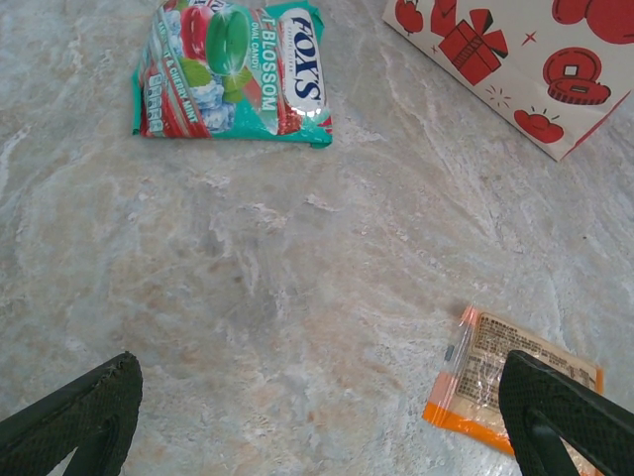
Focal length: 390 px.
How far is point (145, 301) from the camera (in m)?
0.236
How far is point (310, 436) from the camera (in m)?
0.217
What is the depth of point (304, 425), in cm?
21.9
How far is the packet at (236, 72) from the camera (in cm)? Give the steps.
Real span: about 14.2 cm
Edge pixels: (135, 71), (322, 73)
Apparent span = sqrt((322 - 135)^2 + (73 - 71)^2) = 187 px
Depth = focal length * real span / apparent span = 390 * 14.2 / 187 = 29.6 cm
